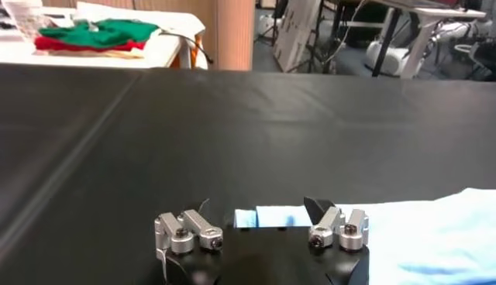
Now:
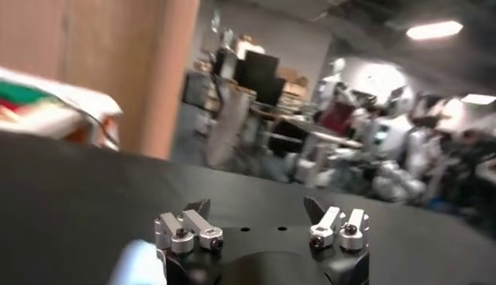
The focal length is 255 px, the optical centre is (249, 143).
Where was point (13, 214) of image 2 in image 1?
[80, 128]
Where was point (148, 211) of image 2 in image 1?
[217, 119]
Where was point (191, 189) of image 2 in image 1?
[254, 92]
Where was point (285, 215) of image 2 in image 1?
[367, 119]
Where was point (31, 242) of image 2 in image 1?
[112, 158]
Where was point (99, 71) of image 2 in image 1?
out of view
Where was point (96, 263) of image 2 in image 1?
[188, 179]
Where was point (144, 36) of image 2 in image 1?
out of view
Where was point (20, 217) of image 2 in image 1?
[88, 131]
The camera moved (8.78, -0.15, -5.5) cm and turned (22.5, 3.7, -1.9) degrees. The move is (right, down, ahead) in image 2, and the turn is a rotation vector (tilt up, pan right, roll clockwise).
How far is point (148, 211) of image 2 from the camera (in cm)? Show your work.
Match in image 1: (217, 119)
Lens distortion: small
Corrected for the turn = (217, 119) rotated by (-22.5, -3.7, 1.9) degrees = (197, 220)
Shift in x = 197 − 148 = 49 px
Pixels from centre = 197 − 249 = -52 px
Depth = (focal length × move right − pixels from centre × move ahead) ÷ shift = (255 × 8.78 − (-52) × (-5.5)) ÷ 49 = (2238.9 − 286) ÷ 49 = 1952.9 ÷ 49 = 39.9 cm
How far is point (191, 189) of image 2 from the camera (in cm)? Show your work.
Match in image 1: (254, 92)
Lens distortion: small
Corrected for the turn = (254, 92) rotated by (-22.5, -3.7, 1.9) degrees = (237, 193)
Shift in x = 237 − 191 = 46 px
Pixels from centre = 237 − 249 = -12 px
Depth = (focal length × move right − pixels from centre × move ahead) ÷ shift = (255 × 8.78 − (-12) × (-5.5)) ÷ 46 = (2238.9 − 66) ÷ 46 = 2172.9 ÷ 46 = 47.2 cm
